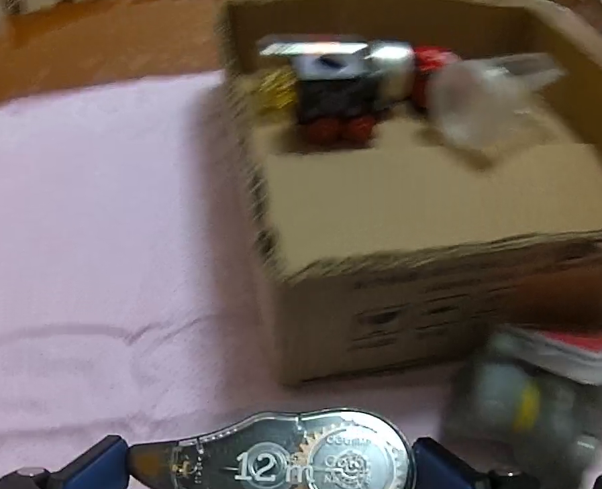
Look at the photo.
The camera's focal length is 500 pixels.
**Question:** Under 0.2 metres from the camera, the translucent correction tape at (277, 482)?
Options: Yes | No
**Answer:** Yes

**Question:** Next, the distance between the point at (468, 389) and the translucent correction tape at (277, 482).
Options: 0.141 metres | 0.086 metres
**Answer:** 0.086 metres

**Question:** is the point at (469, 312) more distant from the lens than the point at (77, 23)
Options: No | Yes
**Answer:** No

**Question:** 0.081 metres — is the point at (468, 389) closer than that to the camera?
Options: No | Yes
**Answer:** No

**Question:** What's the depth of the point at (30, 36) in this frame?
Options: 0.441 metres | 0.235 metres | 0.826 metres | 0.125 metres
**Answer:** 0.441 metres

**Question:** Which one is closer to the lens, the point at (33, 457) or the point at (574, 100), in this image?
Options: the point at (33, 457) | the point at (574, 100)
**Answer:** the point at (33, 457)

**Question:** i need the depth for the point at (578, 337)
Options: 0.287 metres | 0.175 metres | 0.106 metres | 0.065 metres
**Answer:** 0.175 metres

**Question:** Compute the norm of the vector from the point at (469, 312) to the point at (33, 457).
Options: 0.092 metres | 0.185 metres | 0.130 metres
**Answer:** 0.185 metres

